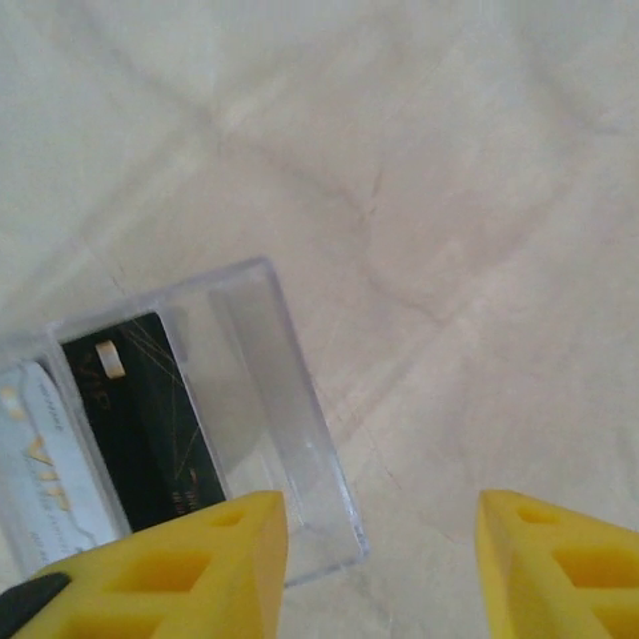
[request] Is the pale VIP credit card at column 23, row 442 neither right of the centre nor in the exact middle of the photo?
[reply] yes
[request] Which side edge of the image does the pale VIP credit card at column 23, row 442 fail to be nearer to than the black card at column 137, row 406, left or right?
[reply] right
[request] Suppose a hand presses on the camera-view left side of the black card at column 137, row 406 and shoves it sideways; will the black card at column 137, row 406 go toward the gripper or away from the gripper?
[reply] toward the gripper
